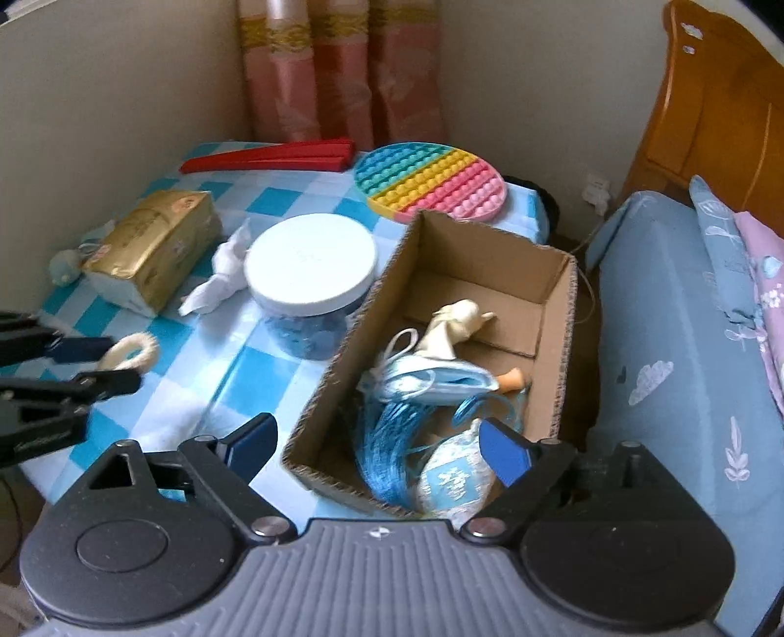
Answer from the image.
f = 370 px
[request] Looking at the white lid, how wide is it, in millimetres? Roughly is fine.
[reply] 99
[request] From the camera, how far is the white cloth at x=227, y=280, in millimetres? Roughly is fine.
[reply] 318
[request] Can you estimate how far the white lid at x=311, y=264 is from the cardboard box at x=445, y=261, in millimetres? Roughly is fine.
[reply] 131
[request] What's nearer the camera in this picture, the white lid or the cardboard box at x=445, y=261?
[reply] white lid
